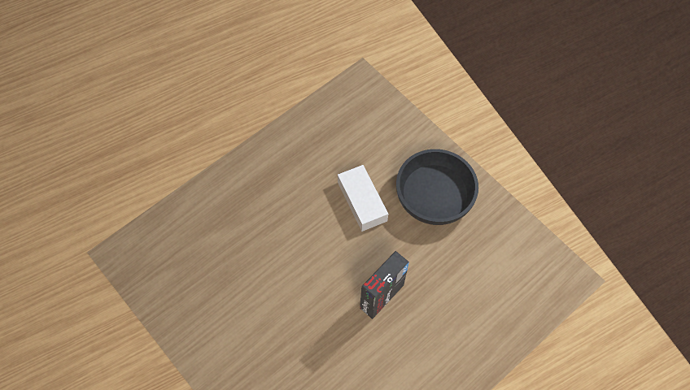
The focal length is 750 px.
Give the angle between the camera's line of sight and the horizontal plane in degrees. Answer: about 63°
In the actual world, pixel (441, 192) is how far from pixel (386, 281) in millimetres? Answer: about 135 millimeters
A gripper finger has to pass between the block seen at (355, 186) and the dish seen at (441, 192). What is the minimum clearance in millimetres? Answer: about 15 millimeters
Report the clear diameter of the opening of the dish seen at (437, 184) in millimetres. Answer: about 71 millimeters
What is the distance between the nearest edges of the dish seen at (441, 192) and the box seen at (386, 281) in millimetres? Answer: about 54 millimeters
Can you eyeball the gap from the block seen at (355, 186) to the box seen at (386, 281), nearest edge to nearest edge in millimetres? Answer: about 50 millimeters
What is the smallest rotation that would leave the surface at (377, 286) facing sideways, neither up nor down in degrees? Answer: about 89°
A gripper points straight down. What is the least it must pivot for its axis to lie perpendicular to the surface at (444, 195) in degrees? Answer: about 0°
